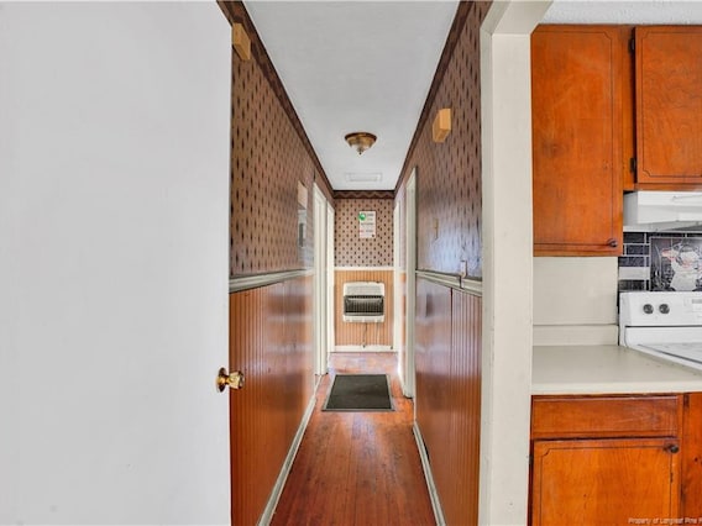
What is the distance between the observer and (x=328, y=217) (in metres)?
4.70

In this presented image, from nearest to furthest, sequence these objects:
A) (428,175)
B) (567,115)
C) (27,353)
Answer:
1. (27,353)
2. (567,115)
3. (428,175)

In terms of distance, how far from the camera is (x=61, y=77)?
49 cm

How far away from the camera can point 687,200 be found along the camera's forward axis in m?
1.39

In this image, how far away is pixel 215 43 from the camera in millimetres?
991

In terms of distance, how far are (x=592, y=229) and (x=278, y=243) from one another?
1495 millimetres

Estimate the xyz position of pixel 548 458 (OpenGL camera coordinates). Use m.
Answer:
(0.61, -0.60, -1.16)

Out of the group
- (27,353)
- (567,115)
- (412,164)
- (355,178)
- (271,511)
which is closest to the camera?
(27,353)

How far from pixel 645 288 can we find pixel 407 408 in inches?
81.9

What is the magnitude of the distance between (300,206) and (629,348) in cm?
213

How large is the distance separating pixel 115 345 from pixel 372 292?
438 centimetres

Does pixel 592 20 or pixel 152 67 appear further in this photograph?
pixel 592 20

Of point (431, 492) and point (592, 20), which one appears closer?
point (592, 20)

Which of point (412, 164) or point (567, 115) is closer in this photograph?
point (567, 115)

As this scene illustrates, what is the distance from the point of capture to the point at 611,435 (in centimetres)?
117

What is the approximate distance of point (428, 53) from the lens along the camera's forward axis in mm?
1733

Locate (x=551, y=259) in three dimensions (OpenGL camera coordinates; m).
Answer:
(0.91, 0.01, -1.71)

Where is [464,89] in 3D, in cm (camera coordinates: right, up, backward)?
(42, 64, -141)

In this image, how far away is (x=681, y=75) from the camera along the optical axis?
4.67 feet

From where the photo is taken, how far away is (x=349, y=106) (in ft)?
7.71

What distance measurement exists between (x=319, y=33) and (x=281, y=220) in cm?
96

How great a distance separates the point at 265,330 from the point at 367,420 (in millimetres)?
1637

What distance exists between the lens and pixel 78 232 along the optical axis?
1.72ft
